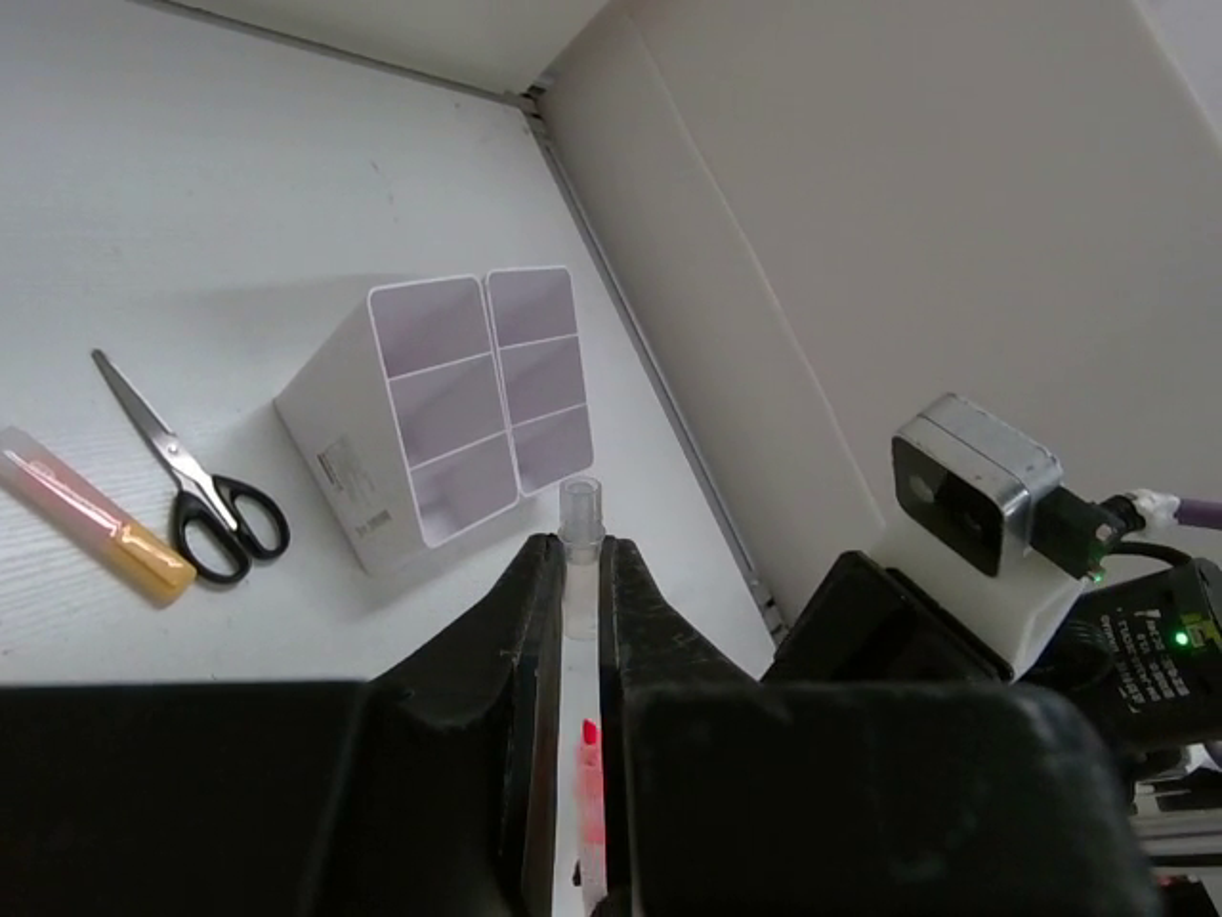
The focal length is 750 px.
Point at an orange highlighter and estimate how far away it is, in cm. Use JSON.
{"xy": [35, 476], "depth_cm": 38.0}
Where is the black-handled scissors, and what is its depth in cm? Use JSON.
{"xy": [205, 501], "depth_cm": 43.9}
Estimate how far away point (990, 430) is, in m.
0.214
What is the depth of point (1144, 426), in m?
0.660
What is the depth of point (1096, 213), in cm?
64.5
